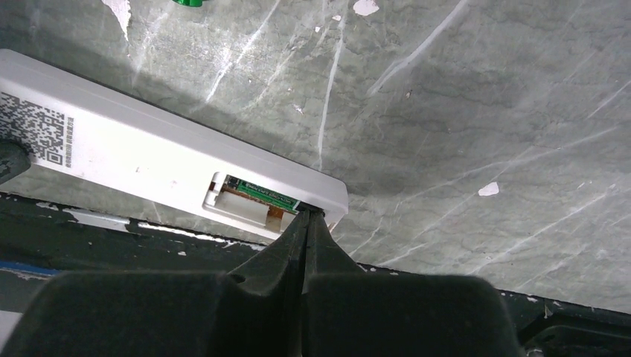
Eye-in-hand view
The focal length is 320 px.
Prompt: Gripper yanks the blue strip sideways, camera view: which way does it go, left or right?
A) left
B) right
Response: B)

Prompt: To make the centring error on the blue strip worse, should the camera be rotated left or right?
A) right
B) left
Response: A)

